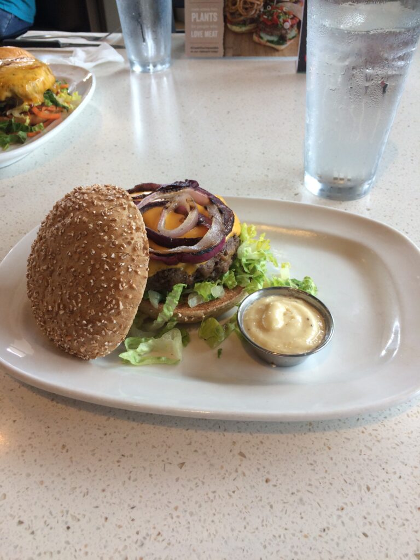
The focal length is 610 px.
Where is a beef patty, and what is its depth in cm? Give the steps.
Pixel: (201, 271)
Edges: (146, 289), (235, 253)
Span in the image = √((235 - 146)² + (289 - 253)²) = 96 px
Physical span ≈ 6.9 cm
Depth = focal length · physical span / span in the image = 610 · 6.9 / 96 = 43.8 cm
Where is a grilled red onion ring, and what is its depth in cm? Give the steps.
Pixel: (189, 209)
Edges: (136, 185), (220, 248)
Span in the image = √((220 - 136)² + (248 - 185)²) = 105 px
Physical span ≈ 7.5 cm
Depth = focal length · physical span / span in the image = 610 · 7.5 / 105 = 43.6 cm
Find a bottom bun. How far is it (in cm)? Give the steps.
Pixel: (199, 309)
Edges: (141, 311), (242, 298)
Span in the image = √((242 - 141)² + (311 - 298)²) = 102 px
Physical span ≈ 7.1 cm
Depth = focal length · physical span / span in the image = 610 · 7.1 / 102 = 42.5 cm
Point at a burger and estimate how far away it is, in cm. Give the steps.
Pixel: (131, 262)
Edges: (28, 293), (240, 229)
Span in the image = √((240 - 28)² + (293 - 229)²) = 221 px
Physical span ≈ 14.3 cm
Depth = focal length · physical span / span in the image = 610 · 14.3 / 221 = 39.5 cm
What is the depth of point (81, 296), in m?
0.375
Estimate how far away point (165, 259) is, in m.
0.416
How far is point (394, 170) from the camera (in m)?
0.574
